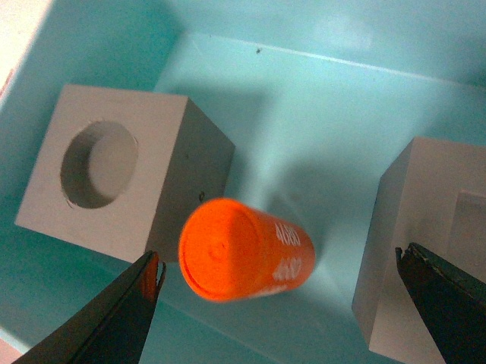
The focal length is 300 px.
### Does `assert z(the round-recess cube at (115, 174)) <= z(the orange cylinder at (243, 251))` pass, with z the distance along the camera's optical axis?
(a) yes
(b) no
b

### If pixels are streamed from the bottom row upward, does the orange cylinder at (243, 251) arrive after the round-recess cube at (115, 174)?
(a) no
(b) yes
a

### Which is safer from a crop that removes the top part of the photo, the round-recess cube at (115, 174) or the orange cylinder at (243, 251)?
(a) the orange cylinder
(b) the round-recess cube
a

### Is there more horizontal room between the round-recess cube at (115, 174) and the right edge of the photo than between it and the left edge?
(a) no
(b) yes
b

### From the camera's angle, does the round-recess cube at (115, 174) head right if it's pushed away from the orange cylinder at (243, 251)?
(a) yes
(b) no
b

